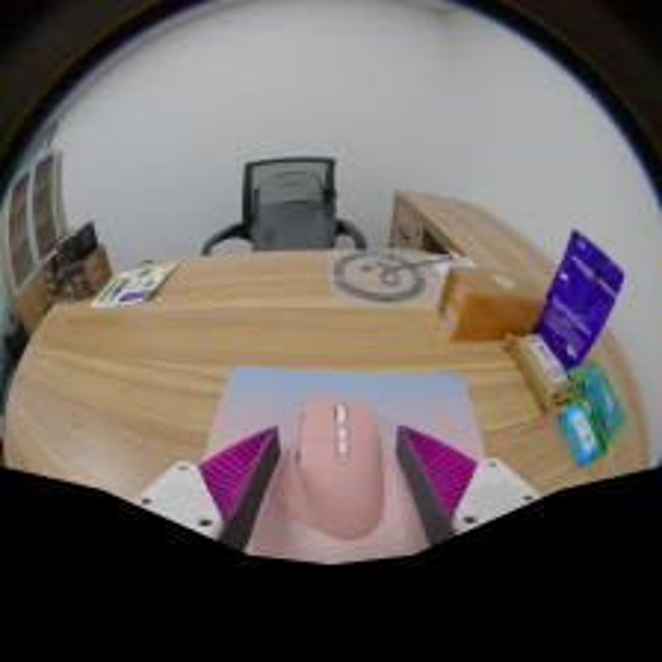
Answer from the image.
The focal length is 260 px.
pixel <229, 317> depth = 34.1 cm.
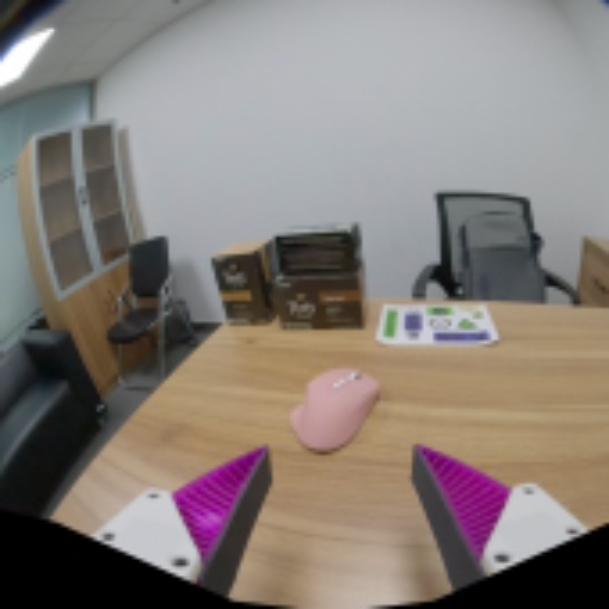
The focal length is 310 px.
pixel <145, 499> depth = 8.7 cm.
